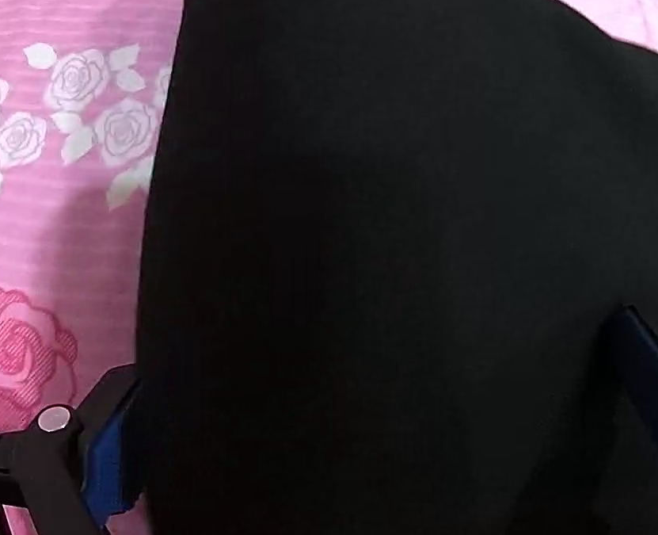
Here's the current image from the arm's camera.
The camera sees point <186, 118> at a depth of 9.6 cm.
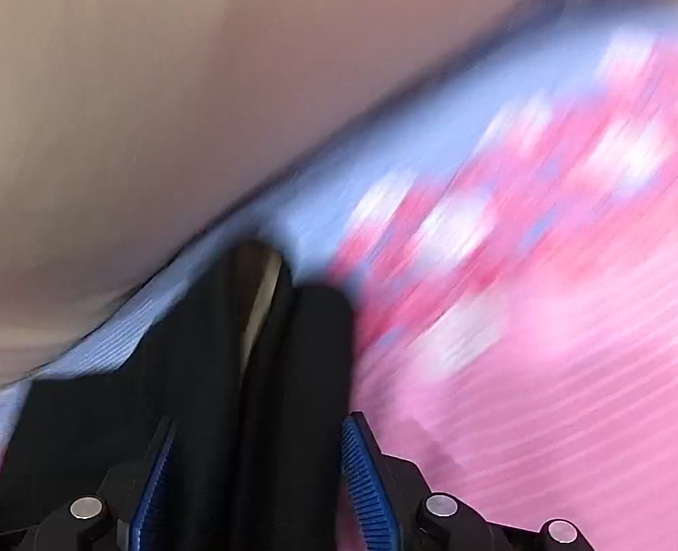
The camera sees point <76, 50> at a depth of 15.1 cm.
